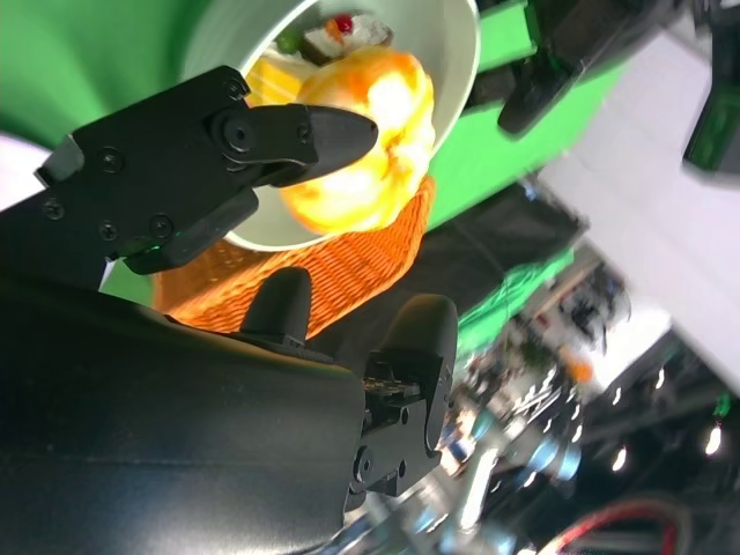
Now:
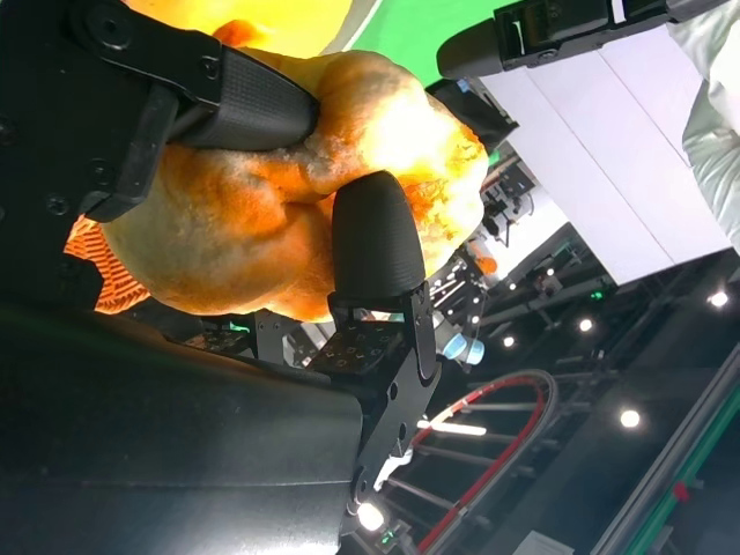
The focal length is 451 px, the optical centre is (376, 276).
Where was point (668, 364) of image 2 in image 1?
out of view
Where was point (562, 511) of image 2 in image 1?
out of view
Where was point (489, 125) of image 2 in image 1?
[558, 228]
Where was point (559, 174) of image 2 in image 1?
[648, 274]
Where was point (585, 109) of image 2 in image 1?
[667, 208]
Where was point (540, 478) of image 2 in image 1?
out of view
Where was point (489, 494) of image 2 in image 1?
out of view
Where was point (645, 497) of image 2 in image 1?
out of view
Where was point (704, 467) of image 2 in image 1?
out of view
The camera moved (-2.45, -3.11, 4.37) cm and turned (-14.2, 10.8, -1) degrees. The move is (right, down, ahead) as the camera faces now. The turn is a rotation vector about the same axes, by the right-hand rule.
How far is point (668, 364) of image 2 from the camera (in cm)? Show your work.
Match in image 1: out of view, so can't triangulate
Depth by eye ≈ 400.2 cm
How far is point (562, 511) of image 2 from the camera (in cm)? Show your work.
Match in image 1: out of view, so can't triangulate
Depth by eye ≈ 342.8 cm
